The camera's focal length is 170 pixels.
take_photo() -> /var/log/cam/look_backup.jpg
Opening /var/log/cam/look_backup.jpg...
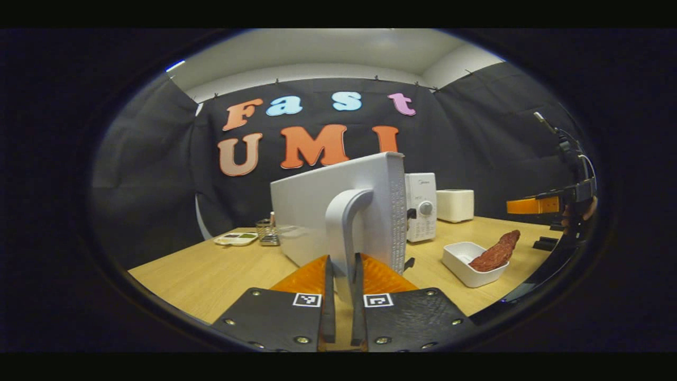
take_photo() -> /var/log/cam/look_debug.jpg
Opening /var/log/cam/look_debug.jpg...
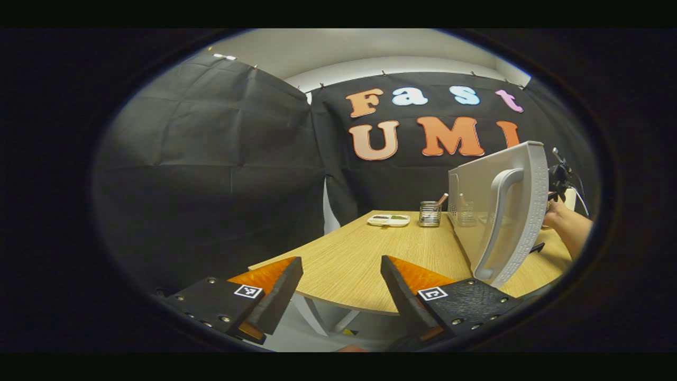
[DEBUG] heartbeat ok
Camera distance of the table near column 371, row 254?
Roughly 38.8 cm
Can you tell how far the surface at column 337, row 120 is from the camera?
Roughly 119.4 cm
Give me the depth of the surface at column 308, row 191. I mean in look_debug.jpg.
Roughly 112.4 cm
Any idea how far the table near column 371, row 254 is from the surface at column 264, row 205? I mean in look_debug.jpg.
Roughly 65.6 cm
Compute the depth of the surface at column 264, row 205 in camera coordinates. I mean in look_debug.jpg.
Roughly 82.8 cm
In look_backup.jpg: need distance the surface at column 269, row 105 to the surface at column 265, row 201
Roughly 74.3 cm
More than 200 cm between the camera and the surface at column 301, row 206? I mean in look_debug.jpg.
No
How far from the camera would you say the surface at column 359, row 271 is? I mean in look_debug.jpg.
Roughly 30.6 cm
